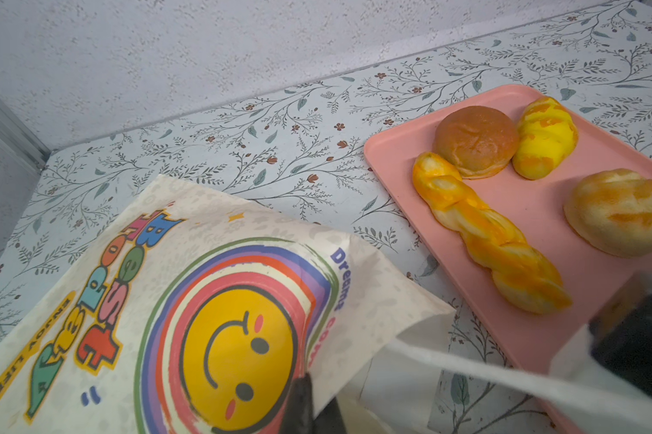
For a narrow frame that holds only half the photo, left or right, which half should go in so the part of the paper bag near (100, 329) is excluded?

right

To centre the pink tray near (535, 212) in the frame, would a right or left pan of the camera help?

right

Suppose the image were accidentally flipped horizontally. Would the brown round bun near (475, 141) then show up to the left or right of the pale bun near (621, 210)?

right

Which side of the photo is the pink tray near (535, 212) not on, right or left?

left

